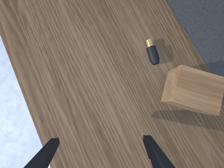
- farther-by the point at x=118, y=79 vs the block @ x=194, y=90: 39 mm
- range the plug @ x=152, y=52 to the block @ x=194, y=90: 76 mm
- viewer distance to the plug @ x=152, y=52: 182 mm
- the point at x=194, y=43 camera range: 200 mm
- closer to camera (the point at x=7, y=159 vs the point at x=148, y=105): the point at x=148, y=105
